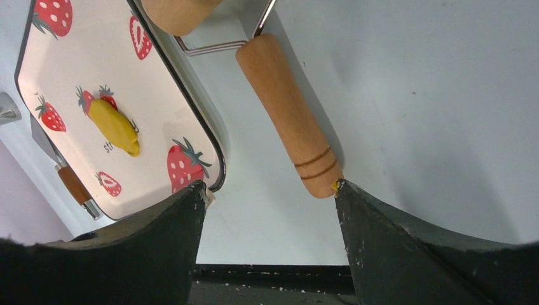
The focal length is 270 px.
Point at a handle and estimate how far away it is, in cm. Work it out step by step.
Pixel: (260, 57)
Opposite edges: (252, 40), (330, 195)
Size in the image = sqrt((330 - 252)^2 + (195 - 40)^2) = 174 px
Physical size: about 11.3 cm
Depth = focal length * physical size / size in the image = 270 * 11.3 / 174 = 17.5 cm
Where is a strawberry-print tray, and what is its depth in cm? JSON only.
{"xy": [92, 57], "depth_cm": 30.2}
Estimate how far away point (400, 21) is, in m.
0.14
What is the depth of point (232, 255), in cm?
34.1
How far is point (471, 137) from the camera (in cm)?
15.0
